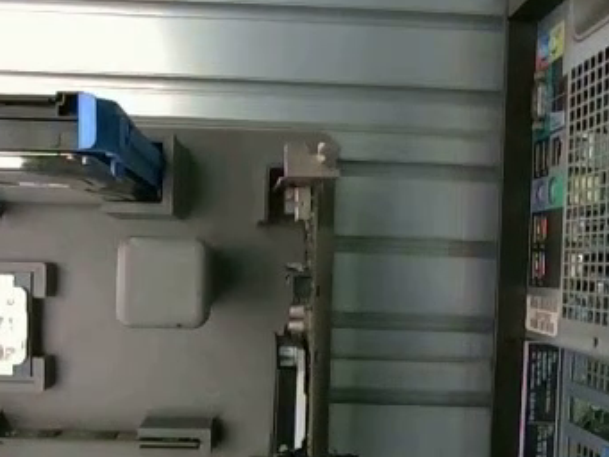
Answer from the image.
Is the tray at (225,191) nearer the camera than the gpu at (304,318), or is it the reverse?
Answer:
Looks like the gpu.
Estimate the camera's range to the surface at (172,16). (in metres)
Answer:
0.371 metres or so.
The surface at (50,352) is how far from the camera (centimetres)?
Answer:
Somewhere near 35.5 centimetres.
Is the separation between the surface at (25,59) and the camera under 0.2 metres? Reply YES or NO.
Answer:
NO
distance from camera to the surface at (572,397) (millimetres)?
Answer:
Looks like 346 millimetres.
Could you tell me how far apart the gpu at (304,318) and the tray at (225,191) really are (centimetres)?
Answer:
~10.3 centimetres
